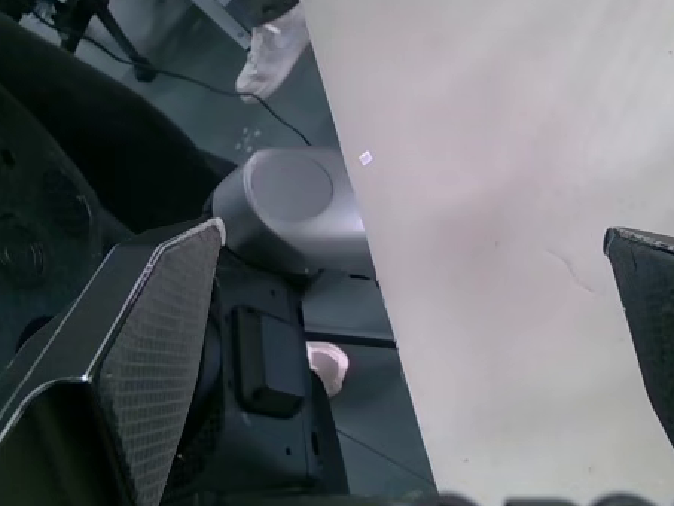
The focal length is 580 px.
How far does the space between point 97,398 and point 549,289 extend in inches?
4.96

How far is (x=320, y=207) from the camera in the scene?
416mm

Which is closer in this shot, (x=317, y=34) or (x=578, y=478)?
(x=578, y=478)

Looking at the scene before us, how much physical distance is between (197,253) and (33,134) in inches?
6.39

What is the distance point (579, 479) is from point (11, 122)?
0.214 metres

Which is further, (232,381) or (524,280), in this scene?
(232,381)

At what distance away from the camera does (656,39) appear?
0.527ft

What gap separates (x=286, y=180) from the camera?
417mm

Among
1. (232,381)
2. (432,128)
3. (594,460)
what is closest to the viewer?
(594,460)

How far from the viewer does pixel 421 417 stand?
0.552 feet

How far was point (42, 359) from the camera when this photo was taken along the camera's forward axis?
0.065m

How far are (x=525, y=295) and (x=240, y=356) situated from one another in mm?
195

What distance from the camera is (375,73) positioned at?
219mm

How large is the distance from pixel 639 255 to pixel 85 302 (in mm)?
80

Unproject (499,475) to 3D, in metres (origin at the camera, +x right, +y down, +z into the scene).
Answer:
(0.042, 0.057, 0.151)

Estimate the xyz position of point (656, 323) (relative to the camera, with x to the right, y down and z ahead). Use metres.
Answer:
(0.048, 0.011, 0.085)

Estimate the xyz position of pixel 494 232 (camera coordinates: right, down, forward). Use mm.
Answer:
(47, -6, 172)

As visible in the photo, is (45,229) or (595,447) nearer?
(595,447)

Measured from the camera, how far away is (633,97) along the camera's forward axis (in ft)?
0.524

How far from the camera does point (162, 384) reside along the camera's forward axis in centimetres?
7.9

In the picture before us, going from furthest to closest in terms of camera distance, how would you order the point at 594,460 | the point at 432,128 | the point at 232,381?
the point at 232,381 > the point at 432,128 > the point at 594,460

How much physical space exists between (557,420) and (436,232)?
0.066 meters

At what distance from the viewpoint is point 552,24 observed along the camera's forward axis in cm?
18.2
